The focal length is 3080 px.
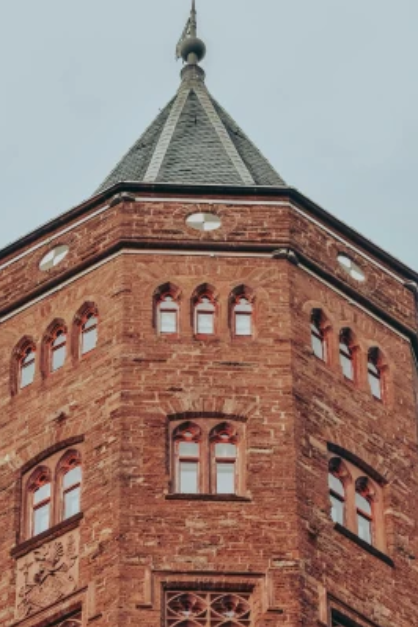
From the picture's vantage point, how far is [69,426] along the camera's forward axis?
38.3 meters

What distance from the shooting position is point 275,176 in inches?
1667

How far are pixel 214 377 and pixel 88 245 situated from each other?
3158mm

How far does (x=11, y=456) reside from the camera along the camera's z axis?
38747 mm

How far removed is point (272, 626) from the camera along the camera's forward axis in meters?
35.5

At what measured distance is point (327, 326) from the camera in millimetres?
40109

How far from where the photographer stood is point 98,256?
40.3m

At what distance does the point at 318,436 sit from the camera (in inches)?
1508

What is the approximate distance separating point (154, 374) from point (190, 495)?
2131mm

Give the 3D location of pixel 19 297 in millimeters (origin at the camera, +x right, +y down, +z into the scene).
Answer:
(-2512, -208, 40912)

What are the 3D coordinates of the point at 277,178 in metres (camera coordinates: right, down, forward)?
(0.94, -1.85, 42.24)

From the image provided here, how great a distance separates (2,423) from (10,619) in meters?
3.50

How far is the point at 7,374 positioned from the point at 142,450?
3.26m

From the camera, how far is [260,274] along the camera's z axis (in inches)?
1575

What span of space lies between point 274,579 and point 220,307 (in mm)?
4766

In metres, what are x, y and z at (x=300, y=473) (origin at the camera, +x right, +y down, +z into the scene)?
(1.12, 1.95, 37.42)

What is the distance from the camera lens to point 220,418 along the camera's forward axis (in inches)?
1495

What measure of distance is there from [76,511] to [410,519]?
4423mm
